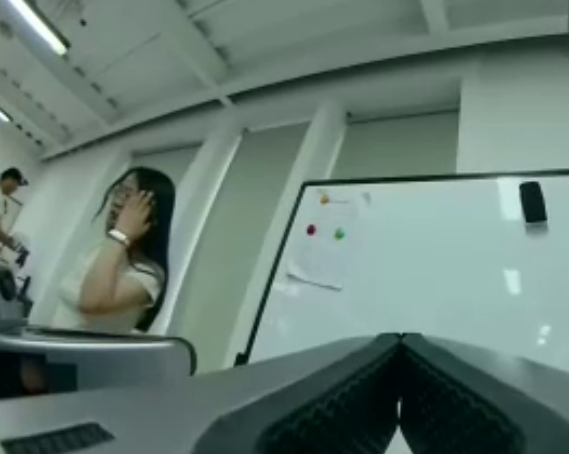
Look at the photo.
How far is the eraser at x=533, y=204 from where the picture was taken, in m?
0.610m
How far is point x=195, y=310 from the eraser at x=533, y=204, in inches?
72.2in
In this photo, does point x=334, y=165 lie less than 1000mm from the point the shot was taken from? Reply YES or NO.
NO
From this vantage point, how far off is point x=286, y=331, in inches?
36.1in
